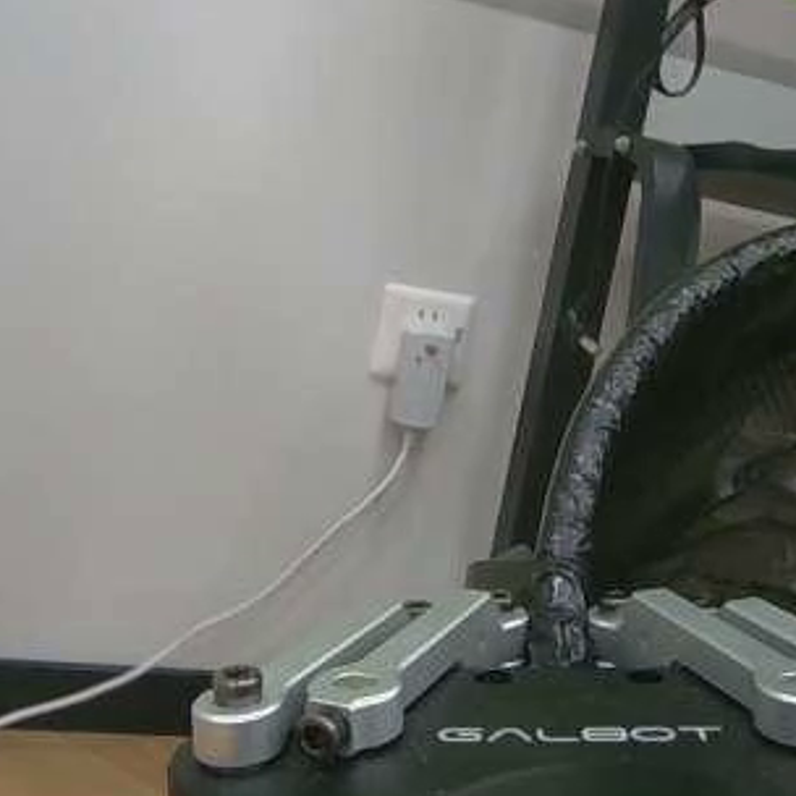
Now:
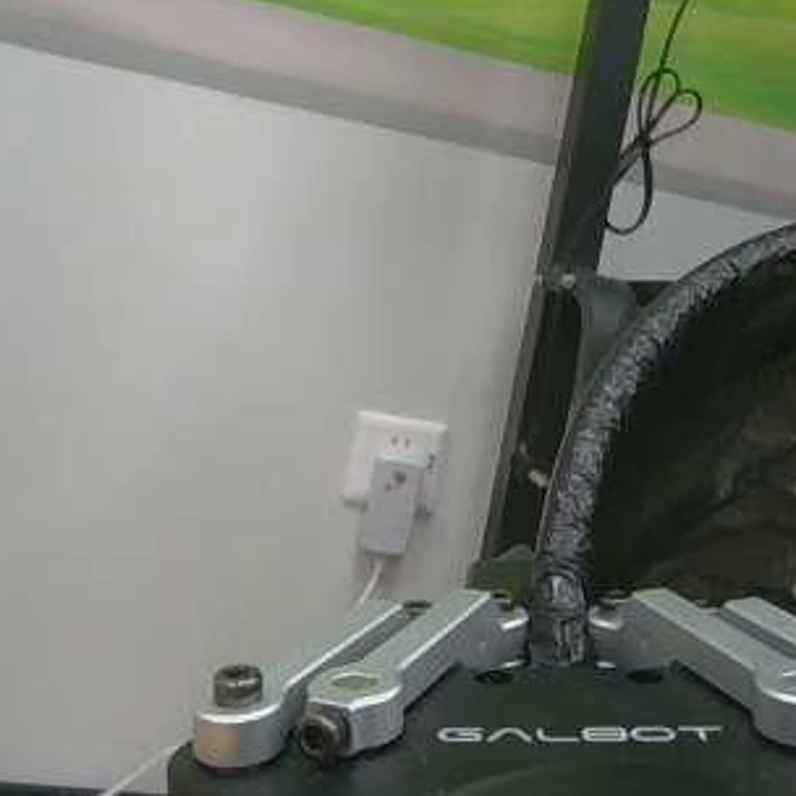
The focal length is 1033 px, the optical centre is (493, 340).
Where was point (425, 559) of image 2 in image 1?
[455, 434]
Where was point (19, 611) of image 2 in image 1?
[40, 489]
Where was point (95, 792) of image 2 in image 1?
[126, 668]
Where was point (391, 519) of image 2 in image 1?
[421, 393]
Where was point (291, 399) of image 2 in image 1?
[317, 271]
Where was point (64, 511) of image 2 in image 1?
[84, 387]
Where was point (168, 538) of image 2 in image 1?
[193, 413]
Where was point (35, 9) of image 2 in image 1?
out of view
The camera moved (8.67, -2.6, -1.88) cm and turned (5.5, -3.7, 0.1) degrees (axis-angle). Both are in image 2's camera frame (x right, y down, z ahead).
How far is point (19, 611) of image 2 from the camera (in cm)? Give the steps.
Same point in image 1: (40, 489)
Lens distortion: small
With the camera's turn undone = (40, 489) rotated by (-5.5, 3.7, -0.1) degrees = (110, 587)
Disparity in x = 110 - 19 = 91 px
Pixels from centre = 110 - 493 = -383 px
Depth = (focal length * move right - pixels from centre * move ahead) / disparity = (1033 * 8.67 - (-383) * (-1.88)) / 91 = (8956.11 - 720.04) / 91 = 8236.07 / 91 = 90.5 cm
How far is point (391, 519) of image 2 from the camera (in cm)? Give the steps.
Same point in image 1: (421, 393)
Lens distortion: small
With the camera's turn undone = (421, 393) rotated by (-5.5, 3.7, -0.1) degrees = (488, 493)
Disparity in x = 488 - 391 = 97 px
Pixels from centre = 488 - 493 = -5 px
Depth = (focal length * move right - pixels from centre * move ahead) / disparity = (1033 * 8.67 - (-5) * (-1.88)) / 97 = (8956.11 - 9.4) / 97 = 8946.71 / 97 = 92.2 cm
